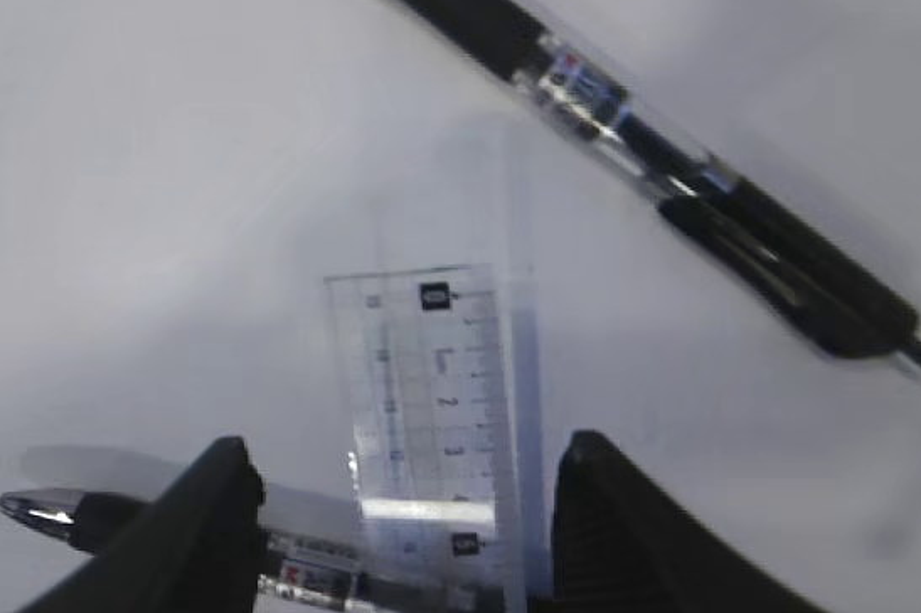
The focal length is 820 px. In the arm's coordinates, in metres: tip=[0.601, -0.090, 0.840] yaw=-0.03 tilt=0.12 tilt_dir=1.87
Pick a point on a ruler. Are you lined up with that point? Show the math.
Ruler: at (435, 469)
Spot straight below the gripper: (402, 381)
Gap right in the picture ≈ 0.006 m
Gap up in the picture ≈ -0.019 m
Picture right, in the arm's axes = (cos(yaw), sin(yaw)) = (cos(-0.03), sin(-0.03)) = (1.000, -0.030)
Picture up, in the arm's axes = (-sin(yaw), cos(yaw)) = (0.030, 1.000)
Move = gap right * picture right + gap up * picture up = 0.006 * (1.000, -0.030) + (-0.019) * (0.030, 1.000) = (0.005, -0.019) m
Target = tip + move = (0.601, -0.090) + (0.005, -0.019) = (0.606, -0.109) m
Distance to move = sqrt(0.005^2 + (-0.019)^2) = 0.01965 m
Lined up (within 0.02 m)? 0.01965 < 0.02, so yes
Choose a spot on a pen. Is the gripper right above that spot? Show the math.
Pen: at (287, 568)
Spot straight below the gripper: (402, 381)
Gap right in the picture ≈ -0.024 m
Gap up in the picture ≈ -0.043 m
Picture right, in the arm's axes = (cos(yaw), sin(yaw)) = (cos(-0.03), sin(-0.03)) = (1.000, -0.030)
Picture up, in the arm's axes = (-sin(yaw), cos(yaw)) = (0.030, 1.000)
Move = gap right * picture right + gap up * picture up = -0.024 * (1.000, -0.030) + (-0.043) * (0.030, 1.000) = (-0.025, -0.042) m
Target = tip + move = (0.601, -0.090) + (-0.025, -0.042) = (0.576, -0.132) m
Distance to move = sqrt((-0.025)^2 + (-0.042)^2) = 0.049 m
Lined up (within 0.02 m)? 0.049 >= 0.02, so no
